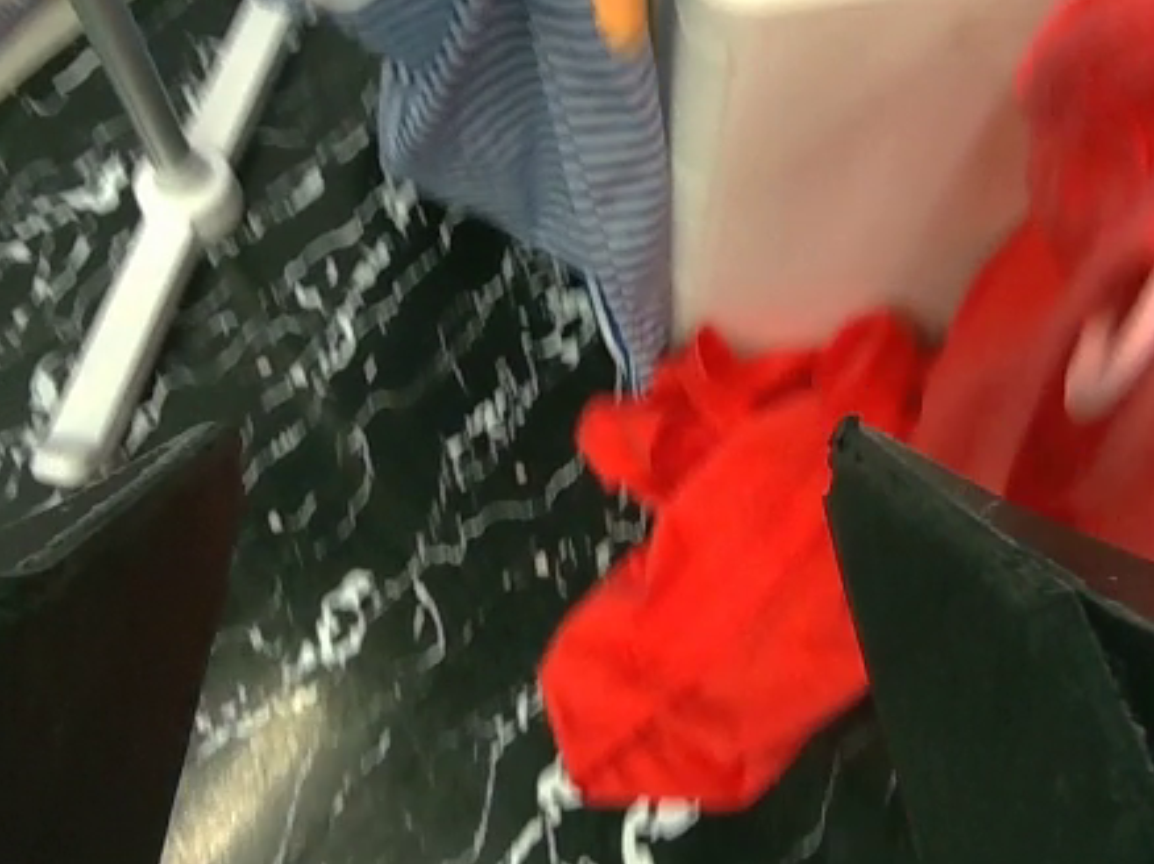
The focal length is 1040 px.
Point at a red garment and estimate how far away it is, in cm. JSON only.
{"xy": [712, 654], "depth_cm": 45.7}
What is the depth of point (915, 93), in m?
0.369
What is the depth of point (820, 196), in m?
0.421
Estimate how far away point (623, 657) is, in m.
0.464
